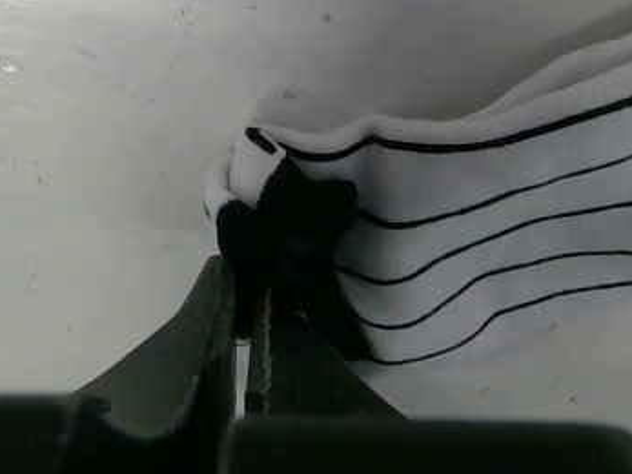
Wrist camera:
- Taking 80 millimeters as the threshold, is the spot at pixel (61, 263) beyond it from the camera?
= Yes.
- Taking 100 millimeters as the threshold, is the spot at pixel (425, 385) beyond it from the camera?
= Yes.
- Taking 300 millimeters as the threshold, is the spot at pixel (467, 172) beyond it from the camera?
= No.
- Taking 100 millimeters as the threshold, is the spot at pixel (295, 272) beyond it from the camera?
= Yes.
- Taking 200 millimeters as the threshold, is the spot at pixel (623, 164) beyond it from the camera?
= No.
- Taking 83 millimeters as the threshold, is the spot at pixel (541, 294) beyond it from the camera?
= Yes.
